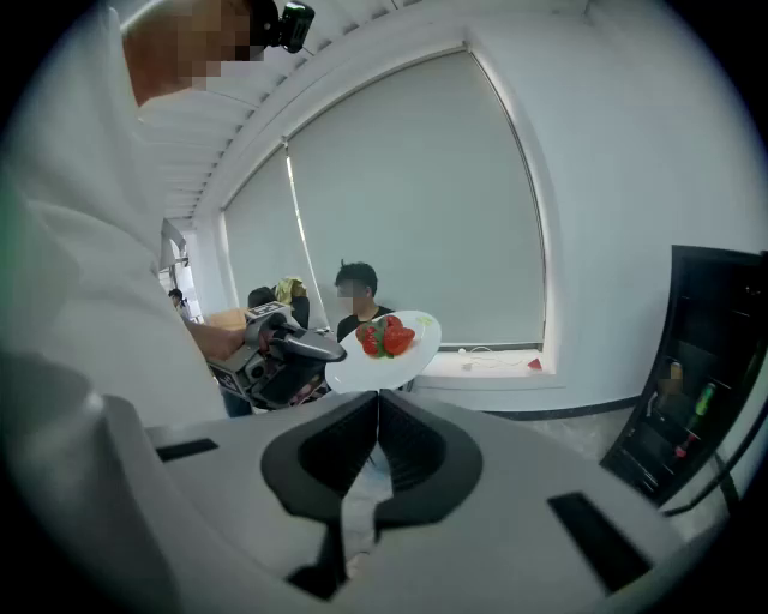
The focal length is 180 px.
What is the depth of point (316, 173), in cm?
100.1
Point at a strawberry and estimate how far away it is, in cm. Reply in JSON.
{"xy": [399, 337], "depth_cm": 20.7}
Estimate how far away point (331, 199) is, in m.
1.002
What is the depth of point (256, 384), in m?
0.197
